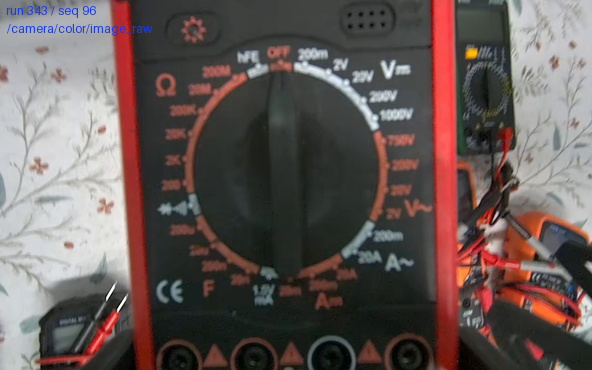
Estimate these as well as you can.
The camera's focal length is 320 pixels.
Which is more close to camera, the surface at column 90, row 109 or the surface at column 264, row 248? It's the surface at column 264, row 248.
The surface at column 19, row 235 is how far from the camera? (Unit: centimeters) The depth is 27.0 cm.
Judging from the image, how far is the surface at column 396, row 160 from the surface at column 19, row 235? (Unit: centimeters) Somewhere around 32.7 cm.
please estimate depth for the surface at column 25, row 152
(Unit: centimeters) Approximately 26.8 cm.
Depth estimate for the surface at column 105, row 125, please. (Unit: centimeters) About 28.2 cm.
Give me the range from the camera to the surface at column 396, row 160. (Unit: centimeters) It's 7.0 cm away.
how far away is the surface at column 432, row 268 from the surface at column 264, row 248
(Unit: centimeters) 3.7 cm or so.
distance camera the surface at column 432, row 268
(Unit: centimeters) The camera is 7.1 cm from the surface at column 432, row 268.
